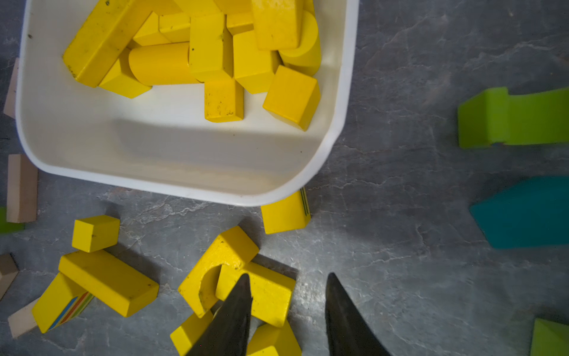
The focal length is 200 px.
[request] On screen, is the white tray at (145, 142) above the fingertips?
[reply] Yes.
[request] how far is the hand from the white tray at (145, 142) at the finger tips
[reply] About 0.193 m.
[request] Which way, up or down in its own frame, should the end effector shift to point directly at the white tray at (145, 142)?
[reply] Up.
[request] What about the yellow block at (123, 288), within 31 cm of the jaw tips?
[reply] yes
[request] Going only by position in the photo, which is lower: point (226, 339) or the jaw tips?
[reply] Point (226, 339).
